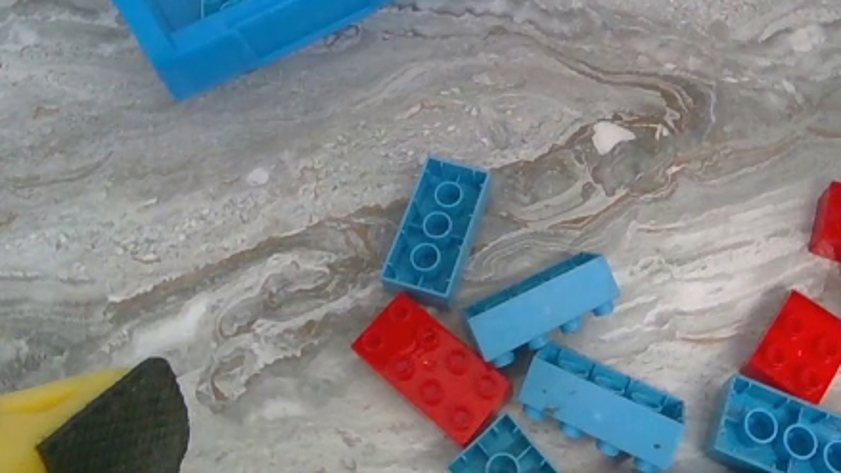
**Nudge the red brick at (428, 364) a little rightward in the picture: are the blue brick at (602, 405) and the red brick at (428, 364) then closer together or further apart?**
Closer together

**If the arm is centered on the blue brick at (602, 405) and needs to be centered on the red brick at (428, 364), does it move left or right in the camera view?**
Left

